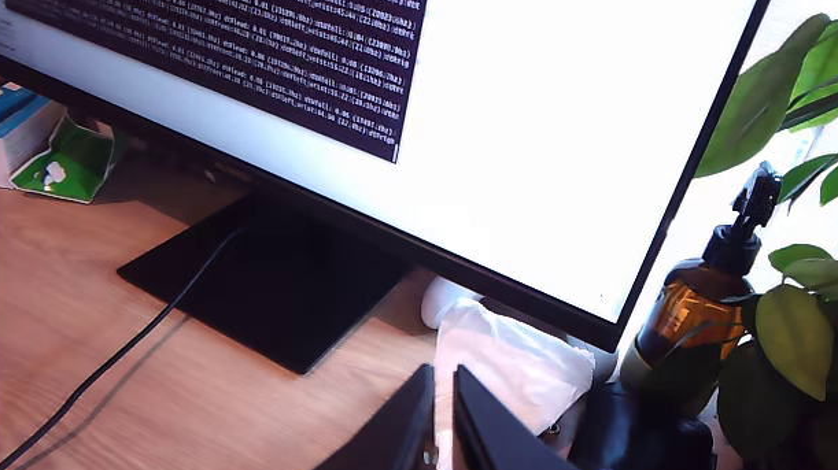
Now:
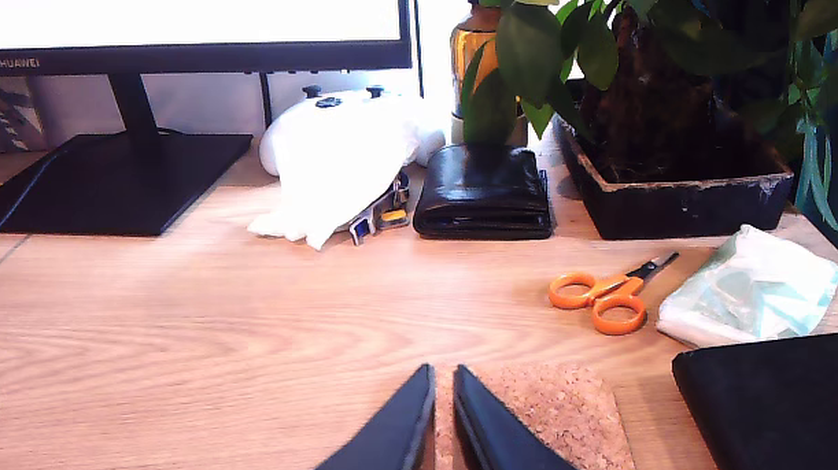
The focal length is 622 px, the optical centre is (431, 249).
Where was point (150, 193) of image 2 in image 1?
[307, 307]
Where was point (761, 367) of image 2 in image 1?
out of view
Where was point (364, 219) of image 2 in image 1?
hidden
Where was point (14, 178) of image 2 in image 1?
[195, 228]
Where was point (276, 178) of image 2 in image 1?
[430, 332]
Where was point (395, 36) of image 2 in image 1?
[612, 318]
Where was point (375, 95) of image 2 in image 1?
hidden
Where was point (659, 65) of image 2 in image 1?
out of view
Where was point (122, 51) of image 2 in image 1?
[331, 203]
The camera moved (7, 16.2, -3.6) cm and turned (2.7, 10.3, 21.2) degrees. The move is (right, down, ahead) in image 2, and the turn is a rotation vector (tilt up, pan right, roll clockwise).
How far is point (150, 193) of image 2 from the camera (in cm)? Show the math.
Same point in image 1: (307, 307)
Lens distortion: small
Corrected for the turn = (307, 307) rotated by (-2.7, -10.3, -21.2) degrees = (224, 404)
Disparity in y = 404 - 193 = 211 px
Pixels from centre = 404 - 249 = 155 px
Depth = (focal length * move down - pixels from centre * move ahead) / disparity = (622 * 16.2 - 155 * (-3.6)) / 211 = (10076.4 - (-558)) / 211 = 10634.4 / 211 = 50.4 cm
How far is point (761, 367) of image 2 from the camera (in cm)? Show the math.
Same point in image 1: out of view, so can't triangulate
Depth by eye: about 26.7 cm
